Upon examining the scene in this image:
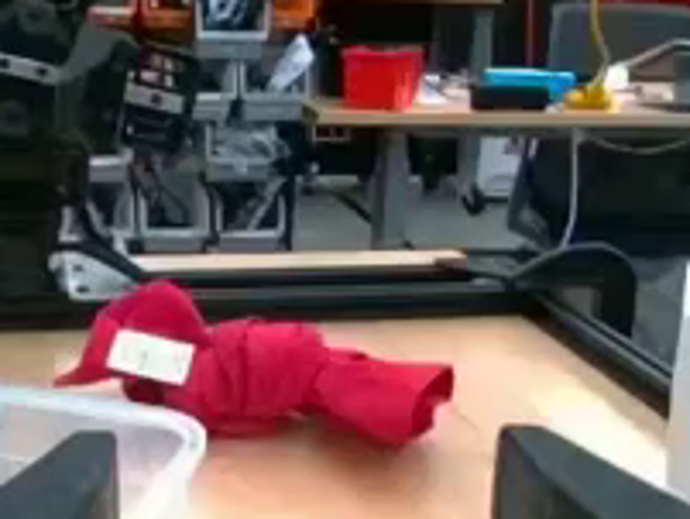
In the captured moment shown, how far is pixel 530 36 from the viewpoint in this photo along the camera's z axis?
5.35 metres

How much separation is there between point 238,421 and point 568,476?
1.654ft

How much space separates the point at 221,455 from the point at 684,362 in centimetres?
25.5

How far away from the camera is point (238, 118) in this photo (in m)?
2.33

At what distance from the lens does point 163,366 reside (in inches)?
23.09

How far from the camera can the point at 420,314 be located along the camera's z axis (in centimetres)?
81.2

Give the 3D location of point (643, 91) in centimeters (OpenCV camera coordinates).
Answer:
(70.8, -40.6, 281.7)

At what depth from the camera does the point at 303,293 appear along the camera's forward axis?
795mm

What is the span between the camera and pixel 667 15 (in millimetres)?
3226

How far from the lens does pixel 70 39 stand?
0.57 meters

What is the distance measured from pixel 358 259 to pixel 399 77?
62.99 inches

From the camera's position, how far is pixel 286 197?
8.140 feet

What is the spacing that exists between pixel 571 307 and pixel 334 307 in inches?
6.46

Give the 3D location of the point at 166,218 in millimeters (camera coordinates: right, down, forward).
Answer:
(-404, -91, 2447)

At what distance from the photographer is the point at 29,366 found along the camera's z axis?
26.46 inches

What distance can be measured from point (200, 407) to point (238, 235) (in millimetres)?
1862

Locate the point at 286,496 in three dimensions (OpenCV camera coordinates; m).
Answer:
(-0.030, 0.114, 0.532)

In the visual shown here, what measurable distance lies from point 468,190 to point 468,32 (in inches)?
61.18
